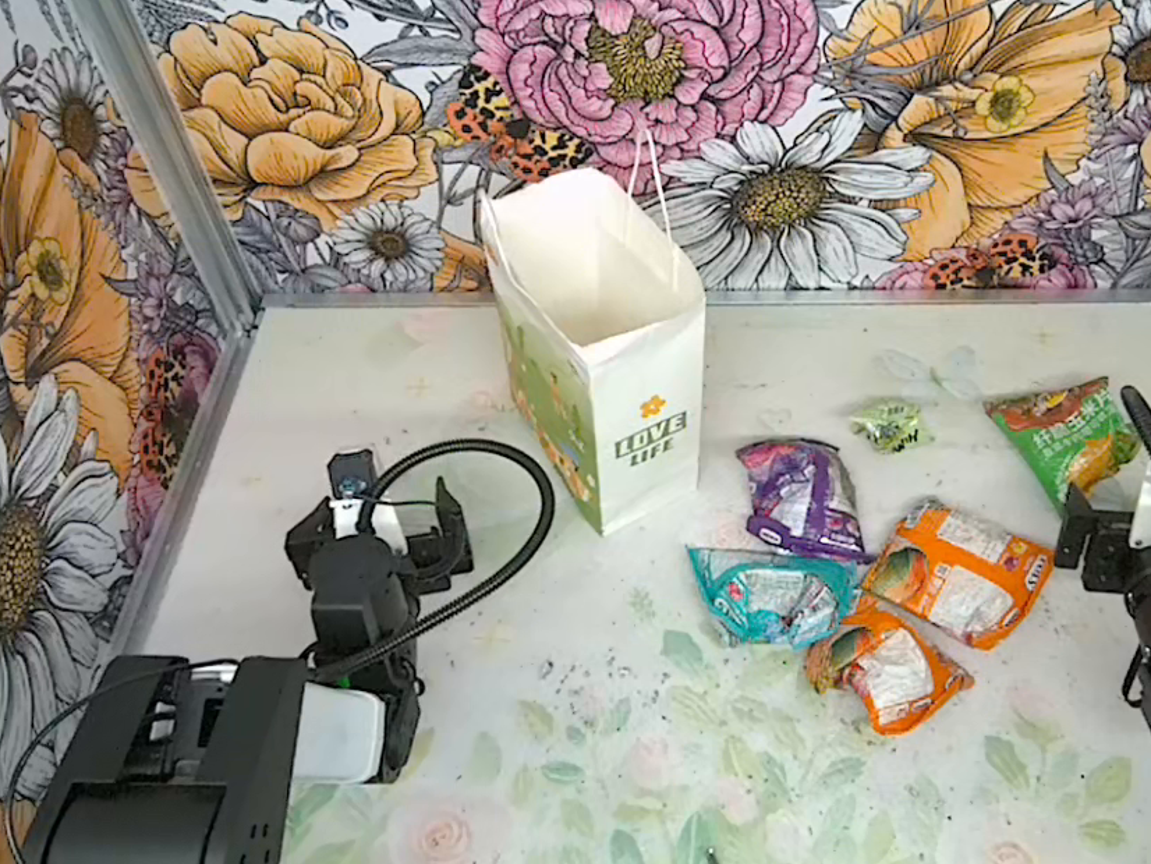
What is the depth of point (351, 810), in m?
0.866
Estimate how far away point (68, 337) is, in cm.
94.5
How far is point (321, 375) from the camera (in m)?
1.165
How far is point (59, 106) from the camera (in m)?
0.929
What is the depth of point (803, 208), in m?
1.181
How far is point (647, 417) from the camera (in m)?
0.929
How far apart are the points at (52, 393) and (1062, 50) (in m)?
0.984
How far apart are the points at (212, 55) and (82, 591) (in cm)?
52.2
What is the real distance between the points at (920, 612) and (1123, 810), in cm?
22.5
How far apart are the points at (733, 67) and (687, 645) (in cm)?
55.9
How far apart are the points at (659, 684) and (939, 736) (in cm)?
24.6
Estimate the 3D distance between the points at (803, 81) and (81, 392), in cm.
74.0
